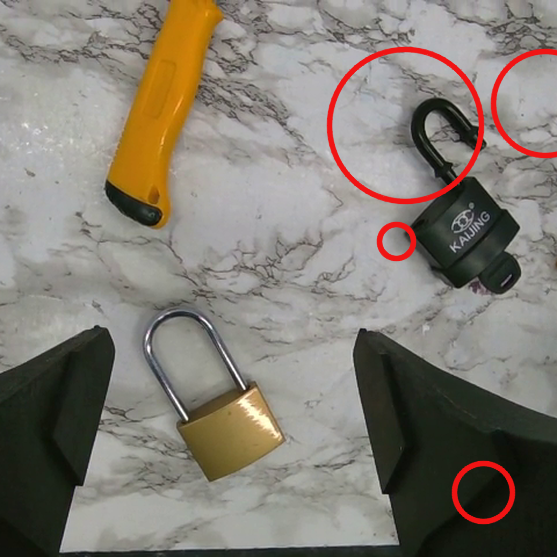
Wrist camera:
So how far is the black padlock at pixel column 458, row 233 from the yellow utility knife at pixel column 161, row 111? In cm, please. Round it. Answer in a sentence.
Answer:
It's about 19 cm.
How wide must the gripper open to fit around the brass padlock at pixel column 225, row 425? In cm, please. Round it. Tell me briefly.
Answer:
About 5 cm, judging by the image.
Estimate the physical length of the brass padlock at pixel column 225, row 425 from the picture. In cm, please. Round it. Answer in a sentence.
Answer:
I'd guess 11 cm.
